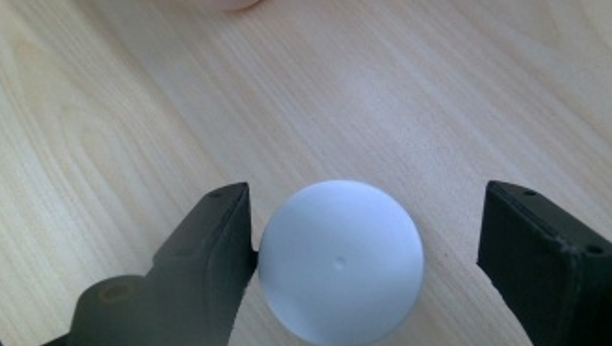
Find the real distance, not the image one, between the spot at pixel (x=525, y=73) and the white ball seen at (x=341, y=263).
approx 10.9 centimeters
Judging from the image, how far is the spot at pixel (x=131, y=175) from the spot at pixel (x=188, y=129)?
About 3.0 centimeters, straight-line.
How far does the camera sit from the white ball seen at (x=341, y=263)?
That's 10.2 centimeters.
